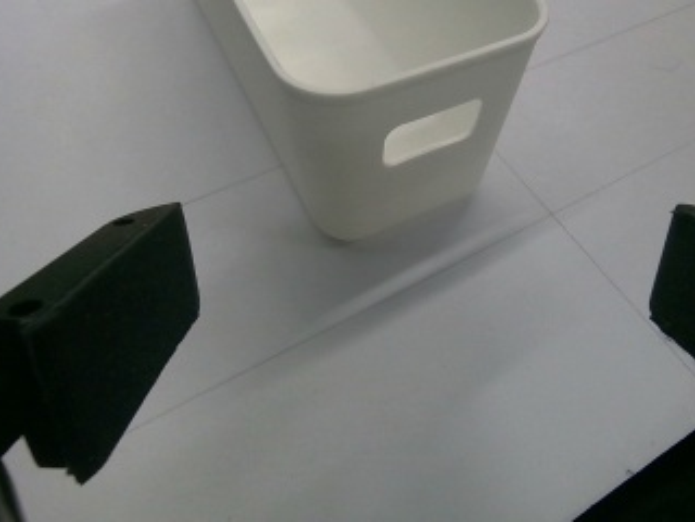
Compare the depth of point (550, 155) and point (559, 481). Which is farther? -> Point (550, 155)
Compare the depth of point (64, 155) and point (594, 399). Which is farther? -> Point (64, 155)
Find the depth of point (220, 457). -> Roughly 179 millimeters
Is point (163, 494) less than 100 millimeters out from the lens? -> No
